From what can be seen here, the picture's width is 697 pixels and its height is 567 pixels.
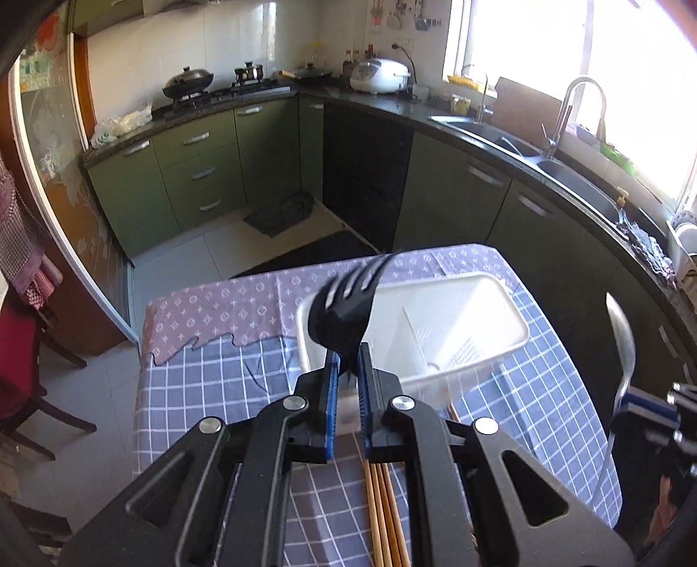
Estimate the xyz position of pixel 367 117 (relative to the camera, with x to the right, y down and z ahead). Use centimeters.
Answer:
(9.0, -71.0, 96.9)

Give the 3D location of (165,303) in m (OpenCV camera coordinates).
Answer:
(-0.270, 0.026, 0.336)

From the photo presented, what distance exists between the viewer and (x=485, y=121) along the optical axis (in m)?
0.96

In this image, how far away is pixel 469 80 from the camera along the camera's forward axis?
949 mm

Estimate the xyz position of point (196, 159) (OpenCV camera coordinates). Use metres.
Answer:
(-0.819, -0.692, 1.187)

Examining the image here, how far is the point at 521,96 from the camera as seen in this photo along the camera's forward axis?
785 millimetres

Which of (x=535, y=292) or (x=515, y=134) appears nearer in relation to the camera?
(x=535, y=292)

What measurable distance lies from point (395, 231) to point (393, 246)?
0.09 meters

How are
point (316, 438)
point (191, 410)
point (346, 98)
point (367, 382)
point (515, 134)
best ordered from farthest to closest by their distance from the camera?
point (346, 98), point (515, 134), point (191, 410), point (367, 382), point (316, 438)

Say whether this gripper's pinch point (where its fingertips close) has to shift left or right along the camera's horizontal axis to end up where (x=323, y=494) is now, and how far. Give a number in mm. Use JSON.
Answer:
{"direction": "left", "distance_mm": 22}

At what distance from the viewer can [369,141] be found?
1.04 metres

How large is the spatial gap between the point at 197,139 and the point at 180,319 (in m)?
1.27

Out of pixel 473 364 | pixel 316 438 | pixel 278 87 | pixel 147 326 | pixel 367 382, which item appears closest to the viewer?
pixel 316 438

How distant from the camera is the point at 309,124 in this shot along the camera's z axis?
132.9 cm

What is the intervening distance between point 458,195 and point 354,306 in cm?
85.5

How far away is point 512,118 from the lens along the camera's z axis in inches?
33.65

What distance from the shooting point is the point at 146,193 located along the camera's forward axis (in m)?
1.11

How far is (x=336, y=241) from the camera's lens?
5.044ft

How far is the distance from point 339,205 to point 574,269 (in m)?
1.24

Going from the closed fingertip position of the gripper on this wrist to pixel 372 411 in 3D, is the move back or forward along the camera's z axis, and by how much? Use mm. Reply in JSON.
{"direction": "back", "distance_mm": 53}

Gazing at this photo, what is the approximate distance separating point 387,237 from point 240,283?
999 mm

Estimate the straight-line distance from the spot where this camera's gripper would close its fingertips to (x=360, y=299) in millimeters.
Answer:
31

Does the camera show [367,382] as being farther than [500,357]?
No

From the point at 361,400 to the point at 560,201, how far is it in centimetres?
75.6

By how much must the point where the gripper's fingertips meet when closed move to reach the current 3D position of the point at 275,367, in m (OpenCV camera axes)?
(-0.080, 0.058, 0.158)

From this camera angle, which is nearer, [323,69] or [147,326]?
[147,326]

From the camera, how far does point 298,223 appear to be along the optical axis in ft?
5.40
